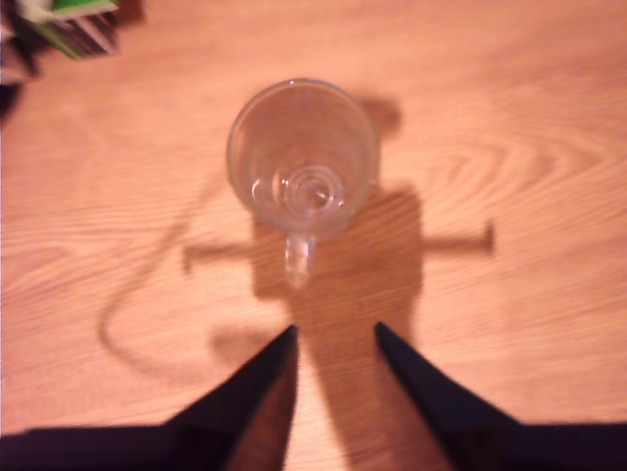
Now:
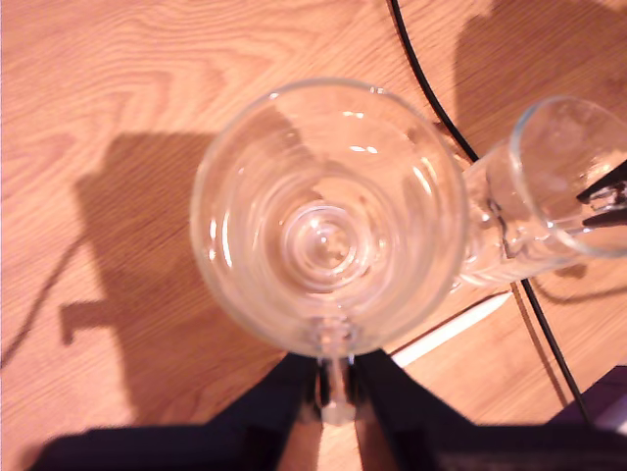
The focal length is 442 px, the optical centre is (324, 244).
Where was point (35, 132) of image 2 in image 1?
[387, 172]
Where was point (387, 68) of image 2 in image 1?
out of view
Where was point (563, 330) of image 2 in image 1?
out of view
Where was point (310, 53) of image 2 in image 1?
out of view
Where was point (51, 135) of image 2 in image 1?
[397, 178]
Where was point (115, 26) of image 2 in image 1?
[473, 99]
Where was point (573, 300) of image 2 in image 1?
out of view
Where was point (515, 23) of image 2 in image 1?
out of view
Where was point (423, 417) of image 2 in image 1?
on the gripper
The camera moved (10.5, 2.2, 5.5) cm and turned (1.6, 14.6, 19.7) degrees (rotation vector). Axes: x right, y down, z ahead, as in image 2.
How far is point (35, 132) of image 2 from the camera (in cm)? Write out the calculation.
Same point in image 1: (387, 172)
Lens distortion: small
Corrected for the turn = (387, 172) rotated by (-1.6, -14.6, -19.7) degrees = (250, 187)
Disparity in x = 250 - 35 = 215 px
Pixels from centre = 250 - 324 = -74 px
Depth = (focal length * move right - pixels from centre * move ahead) / disparity = (442 * 10.5 - (-74) * 5.5) / 215 = (4641 - (-407)) / 215 = 5048 / 215 = 23.5 cm
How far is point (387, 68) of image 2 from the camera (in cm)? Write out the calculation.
Same point in image 1: out of view, so can't triangulate
Depth by eye ~ 28.2 cm
